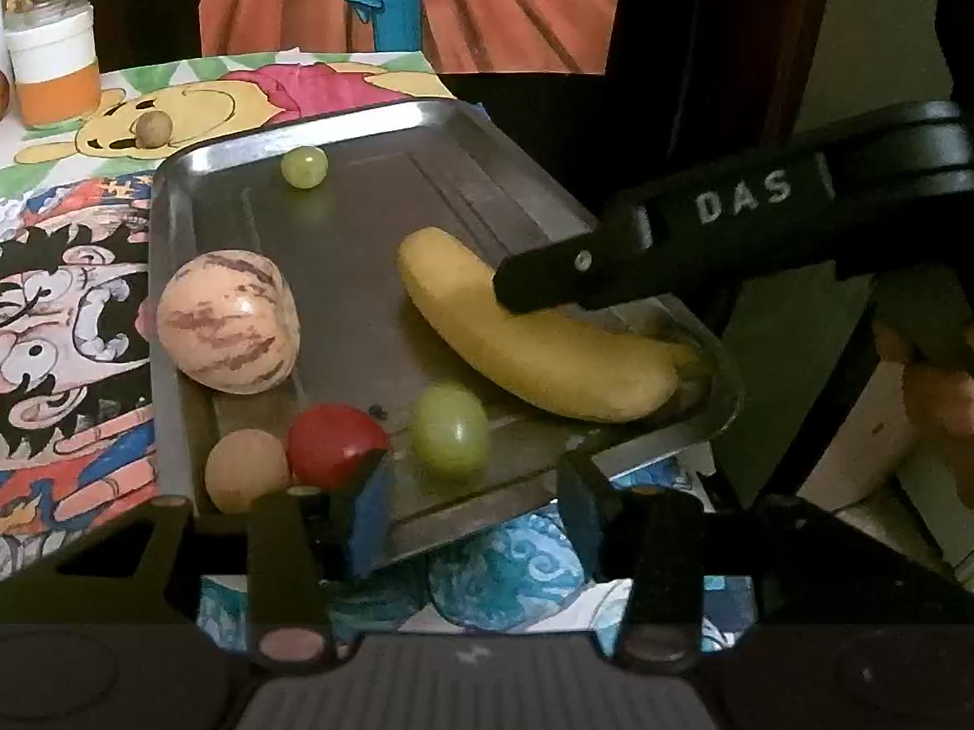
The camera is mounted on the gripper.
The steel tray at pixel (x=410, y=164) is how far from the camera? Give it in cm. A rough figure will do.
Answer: Depth: 36 centimetres.
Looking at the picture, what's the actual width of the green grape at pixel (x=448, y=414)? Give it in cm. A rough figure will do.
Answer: Looks like 2 centimetres.
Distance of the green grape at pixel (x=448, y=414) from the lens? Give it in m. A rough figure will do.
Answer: Its depth is about 0.19 metres.
